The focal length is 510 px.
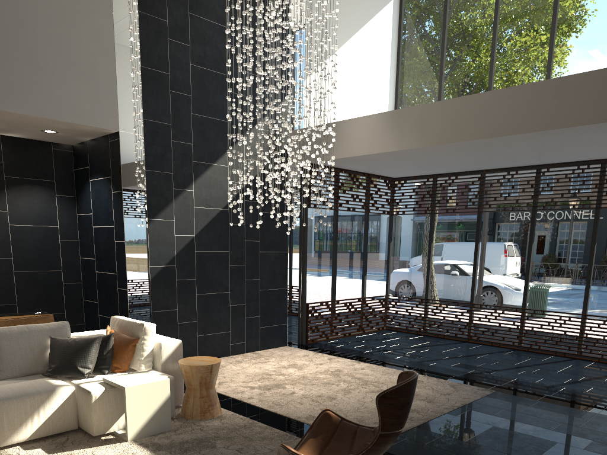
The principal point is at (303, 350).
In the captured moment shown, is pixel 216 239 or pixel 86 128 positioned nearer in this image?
pixel 86 128

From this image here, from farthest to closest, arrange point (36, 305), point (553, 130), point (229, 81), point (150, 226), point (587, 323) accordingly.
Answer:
point (587, 323) > point (36, 305) > point (150, 226) > point (229, 81) > point (553, 130)

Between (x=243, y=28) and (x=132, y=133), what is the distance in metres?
1.79

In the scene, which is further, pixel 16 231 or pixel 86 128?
pixel 16 231

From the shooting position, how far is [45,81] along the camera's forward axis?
16.7ft

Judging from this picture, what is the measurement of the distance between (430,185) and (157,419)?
6.62 metres

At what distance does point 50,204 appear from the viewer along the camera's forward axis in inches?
256

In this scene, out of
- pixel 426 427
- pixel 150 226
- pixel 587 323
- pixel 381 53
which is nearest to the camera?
pixel 426 427

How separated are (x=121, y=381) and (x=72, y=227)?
3507 mm

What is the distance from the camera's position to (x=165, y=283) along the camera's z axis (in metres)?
6.41

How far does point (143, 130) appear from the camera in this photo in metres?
5.90

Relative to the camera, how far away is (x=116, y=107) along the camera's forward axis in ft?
18.5

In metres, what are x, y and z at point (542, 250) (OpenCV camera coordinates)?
(3.61, -1.51, 7.72)

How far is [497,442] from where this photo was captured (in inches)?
168

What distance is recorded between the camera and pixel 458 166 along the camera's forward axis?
785 cm

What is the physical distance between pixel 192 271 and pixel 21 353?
2.65m

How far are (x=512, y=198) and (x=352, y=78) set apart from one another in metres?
3.19

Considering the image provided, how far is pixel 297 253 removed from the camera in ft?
26.2

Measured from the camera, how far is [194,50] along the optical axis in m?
6.20

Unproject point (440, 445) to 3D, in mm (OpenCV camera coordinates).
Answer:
(1119, 783, 4185)

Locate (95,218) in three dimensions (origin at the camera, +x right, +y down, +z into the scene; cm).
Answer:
(-261, -165, 641)

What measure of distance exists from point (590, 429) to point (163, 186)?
531cm

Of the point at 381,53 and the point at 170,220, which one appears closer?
the point at 170,220
